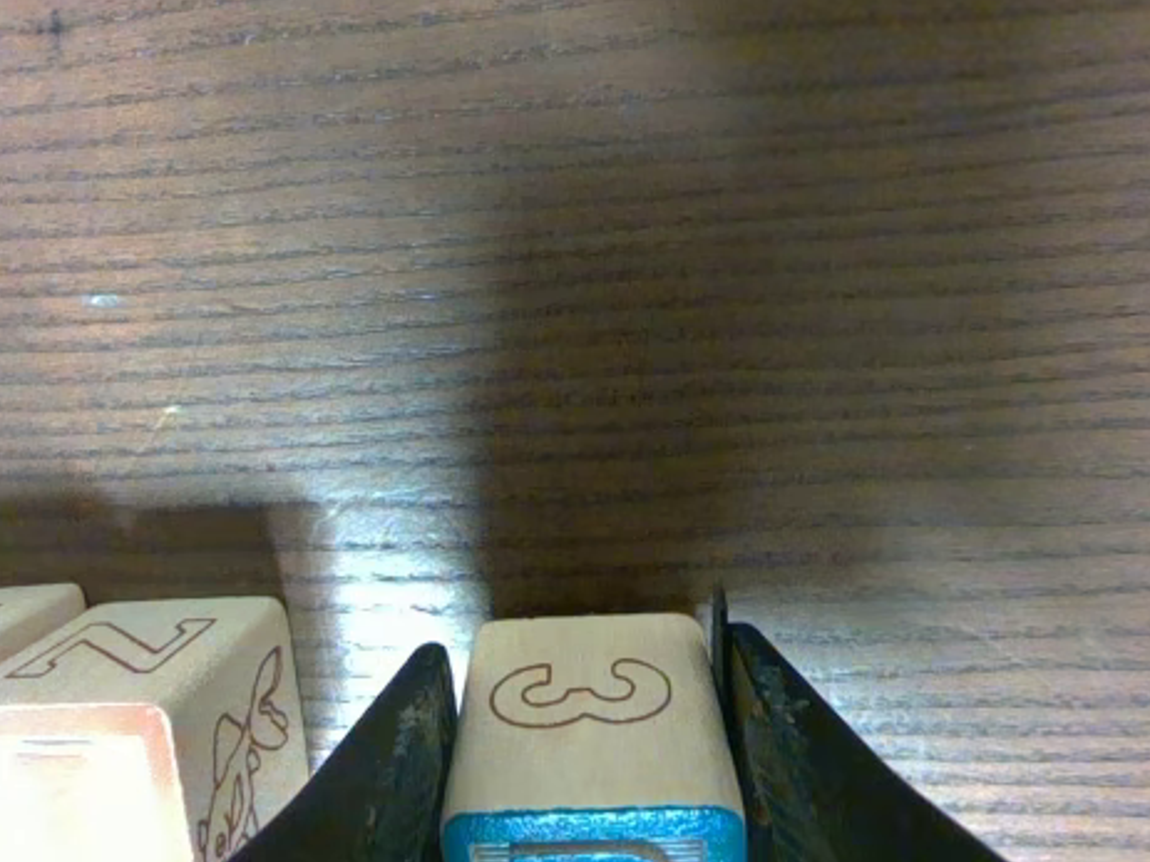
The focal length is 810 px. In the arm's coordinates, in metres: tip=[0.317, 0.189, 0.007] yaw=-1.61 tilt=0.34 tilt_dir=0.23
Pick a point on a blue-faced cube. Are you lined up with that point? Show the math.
Blue-faced cube: at (587, 701)
Going straight down, the gripper lands at: (564, 708)
Offset right in the image ≈ 0.004 m
Offset up in the image ≈ 0.005 m
Image right, in the arm's axes = (cos(yaw), sin(yaw)) = (cos(-1.61), sin(-1.61)) = (-0.039, -0.999)
Image up, in the arm's axes = (-sin(yaw), cos(yaw)) = (0.999, -0.039)
Move = offset right · image right + offset up · image up = 0.004 · (-0.039, -0.999) + 0.005 · (0.999, -0.039) = (0.005, -0.004) m
Target = tip + move = (0.317, 0.189) + (0.005, -0.004) = (0.322, 0.185) m
Length of the move = √(0.005² + (-0.004)²) = 0.006 m
Lined up (within 0.02 m)? 0.006 < 0.02, so yes
